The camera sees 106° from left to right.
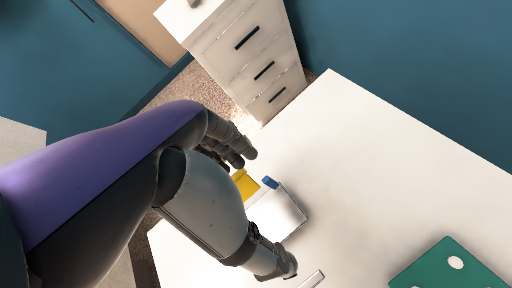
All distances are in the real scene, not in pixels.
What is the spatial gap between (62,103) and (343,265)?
8.739 feet

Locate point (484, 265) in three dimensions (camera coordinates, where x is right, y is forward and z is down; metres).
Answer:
(0.317, 0.271, 0.168)

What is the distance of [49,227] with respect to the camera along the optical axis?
65 mm

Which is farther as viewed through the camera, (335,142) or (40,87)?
(40,87)

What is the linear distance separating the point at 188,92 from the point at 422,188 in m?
2.183

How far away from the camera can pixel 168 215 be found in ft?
0.401

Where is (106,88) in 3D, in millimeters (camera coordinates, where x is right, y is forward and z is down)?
(-1564, 2043, -581)

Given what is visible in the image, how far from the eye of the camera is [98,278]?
83 millimetres

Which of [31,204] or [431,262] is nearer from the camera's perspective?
[31,204]

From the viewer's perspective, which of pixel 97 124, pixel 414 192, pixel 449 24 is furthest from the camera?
pixel 97 124

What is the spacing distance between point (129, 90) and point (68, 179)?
2.567 meters

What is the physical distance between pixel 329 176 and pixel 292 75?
1.111 m

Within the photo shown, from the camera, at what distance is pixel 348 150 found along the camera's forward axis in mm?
420

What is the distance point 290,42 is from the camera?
3.852 ft

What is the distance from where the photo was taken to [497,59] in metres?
0.555

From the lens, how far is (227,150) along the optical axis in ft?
1.081

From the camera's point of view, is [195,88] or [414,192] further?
[195,88]

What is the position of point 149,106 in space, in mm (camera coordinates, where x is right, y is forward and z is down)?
(-1288, 2362, -453)

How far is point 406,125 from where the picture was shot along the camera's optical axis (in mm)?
393

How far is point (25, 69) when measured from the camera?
163.3cm

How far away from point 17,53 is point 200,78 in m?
1.418

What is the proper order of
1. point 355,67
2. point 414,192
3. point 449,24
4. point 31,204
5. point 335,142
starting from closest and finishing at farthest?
point 31,204 → point 414,192 → point 335,142 → point 449,24 → point 355,67

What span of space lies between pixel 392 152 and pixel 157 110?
0.420m
